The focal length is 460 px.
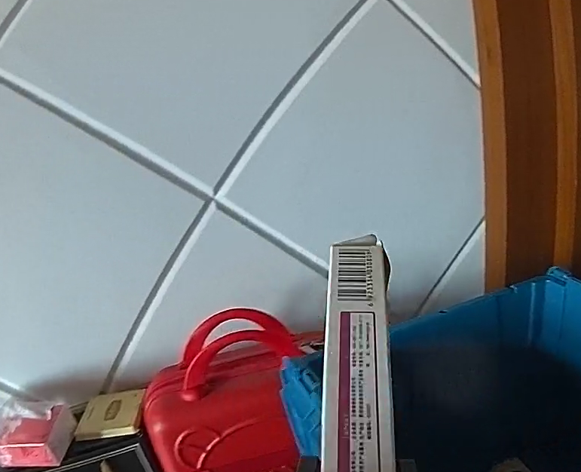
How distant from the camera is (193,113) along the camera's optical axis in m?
0.651

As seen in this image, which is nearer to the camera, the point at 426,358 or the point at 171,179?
the point at 426,358

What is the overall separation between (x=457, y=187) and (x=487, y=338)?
0.325 metres

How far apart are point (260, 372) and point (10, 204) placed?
1.465 ft

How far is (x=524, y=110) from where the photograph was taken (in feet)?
2.163

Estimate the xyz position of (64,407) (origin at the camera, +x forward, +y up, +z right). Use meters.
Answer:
(0.589, -0.226, -0.340)

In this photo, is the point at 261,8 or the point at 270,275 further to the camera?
the point at 270,275

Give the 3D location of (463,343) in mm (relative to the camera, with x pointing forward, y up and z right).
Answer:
(543, -130, 218)

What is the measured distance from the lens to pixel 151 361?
71.0 centimetres

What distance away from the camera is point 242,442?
55.0cm

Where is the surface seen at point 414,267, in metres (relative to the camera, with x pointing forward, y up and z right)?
(0.806, -0.052, 0.219)

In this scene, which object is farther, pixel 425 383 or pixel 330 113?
pixel 330 113

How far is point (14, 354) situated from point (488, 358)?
0.721 meters

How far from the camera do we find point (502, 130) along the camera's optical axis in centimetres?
66.5

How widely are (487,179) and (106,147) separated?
0.592m

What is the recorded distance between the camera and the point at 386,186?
29.81 inches

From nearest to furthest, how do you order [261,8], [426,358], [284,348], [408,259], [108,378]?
[426,358] < [284,348] < [261,8] < [108,378] < [408,259]

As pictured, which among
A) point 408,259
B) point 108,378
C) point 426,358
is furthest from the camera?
point 408,259

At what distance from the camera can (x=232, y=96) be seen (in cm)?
66.1

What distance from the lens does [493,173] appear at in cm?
70.4

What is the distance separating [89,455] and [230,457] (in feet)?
0.700

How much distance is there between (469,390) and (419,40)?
560 mm

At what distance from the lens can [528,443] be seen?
2.009 ft
